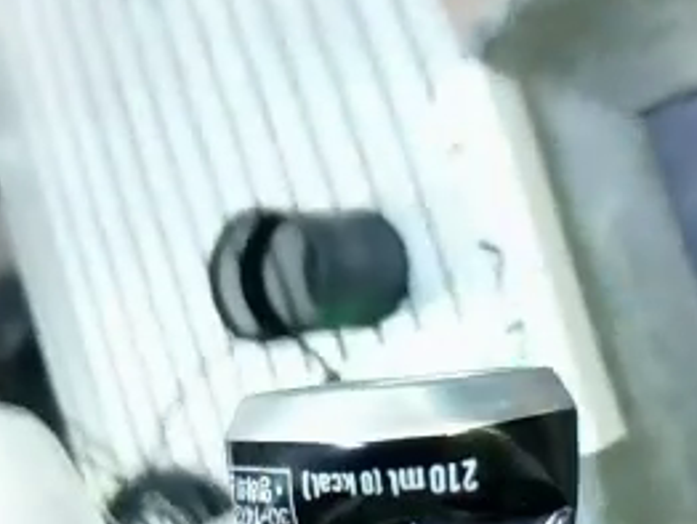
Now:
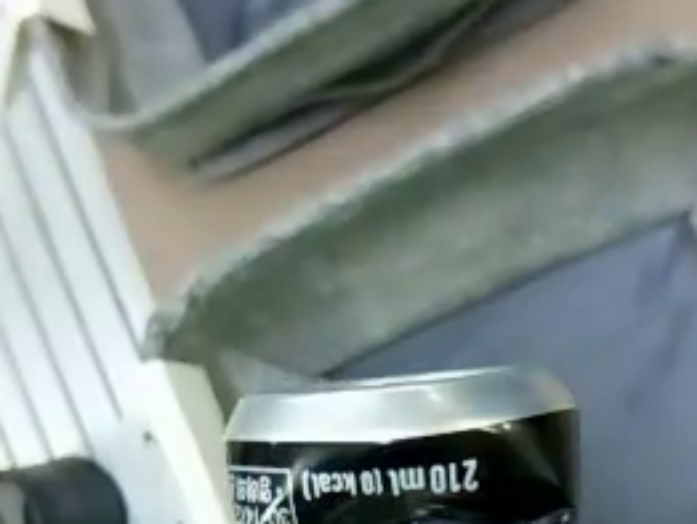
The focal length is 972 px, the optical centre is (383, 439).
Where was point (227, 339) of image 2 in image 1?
[540, 66]
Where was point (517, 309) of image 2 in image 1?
out of view
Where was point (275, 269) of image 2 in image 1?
out of view
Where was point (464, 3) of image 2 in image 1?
out of view
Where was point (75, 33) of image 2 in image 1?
out of view
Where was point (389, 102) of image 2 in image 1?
out of view
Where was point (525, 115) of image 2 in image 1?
out of view
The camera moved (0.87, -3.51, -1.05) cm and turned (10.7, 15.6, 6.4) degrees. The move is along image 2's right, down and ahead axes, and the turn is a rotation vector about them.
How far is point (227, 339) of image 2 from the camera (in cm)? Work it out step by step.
Same point in image 1: (540, 66)
Lens distortion: too large to triangulate
Depth ≈ 36.7 cm
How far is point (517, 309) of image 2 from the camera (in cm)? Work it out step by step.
Same point in image 1: out of view, so can't triangulate
Depth ≈ 38.1 cm
